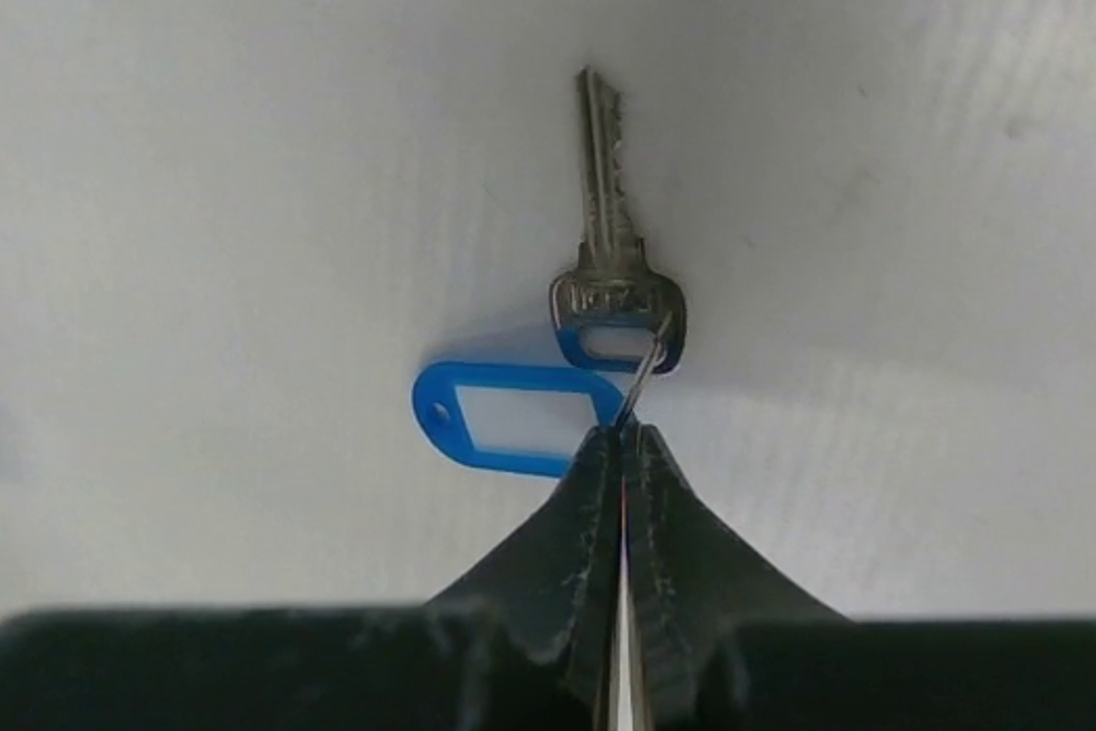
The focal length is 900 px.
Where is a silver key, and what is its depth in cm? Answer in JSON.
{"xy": [608, 295], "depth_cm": 15.4}
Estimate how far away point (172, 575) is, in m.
0.21
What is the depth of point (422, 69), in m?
0.15
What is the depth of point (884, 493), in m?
0.17
